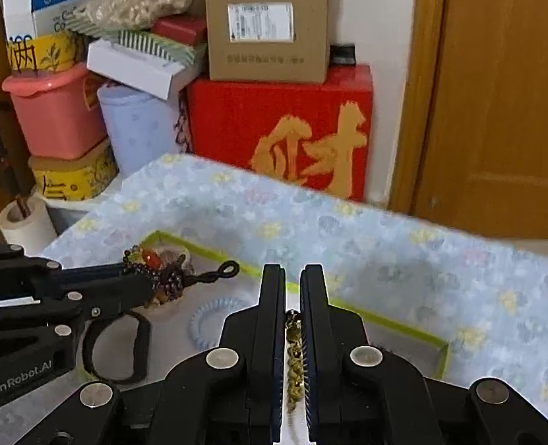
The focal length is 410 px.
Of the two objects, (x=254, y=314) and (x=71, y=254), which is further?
(x=71, y=254)

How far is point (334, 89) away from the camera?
0.771 metres

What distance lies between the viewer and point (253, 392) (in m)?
0.076

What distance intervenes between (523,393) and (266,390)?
0.287 m

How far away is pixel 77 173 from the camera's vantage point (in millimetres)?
845

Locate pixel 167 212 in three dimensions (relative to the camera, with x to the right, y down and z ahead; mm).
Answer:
(-120, -10, 447)

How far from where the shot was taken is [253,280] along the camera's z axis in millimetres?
342

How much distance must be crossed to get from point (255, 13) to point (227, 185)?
1.367 ft

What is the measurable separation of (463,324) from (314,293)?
0.268 metres

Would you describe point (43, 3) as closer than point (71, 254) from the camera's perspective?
No

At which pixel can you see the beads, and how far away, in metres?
(166, 271), 0.207 metres

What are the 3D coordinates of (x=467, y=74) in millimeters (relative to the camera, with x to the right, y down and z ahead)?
(439, -326, 802)

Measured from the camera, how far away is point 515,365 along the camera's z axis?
0.278 meters

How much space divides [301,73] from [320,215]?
1.451 feet

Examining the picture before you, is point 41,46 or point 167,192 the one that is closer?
point 167,192

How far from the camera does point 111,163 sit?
935 mm

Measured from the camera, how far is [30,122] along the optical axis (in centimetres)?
79.8

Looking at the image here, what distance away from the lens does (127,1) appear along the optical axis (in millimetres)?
653

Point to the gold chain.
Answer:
(293, 360)
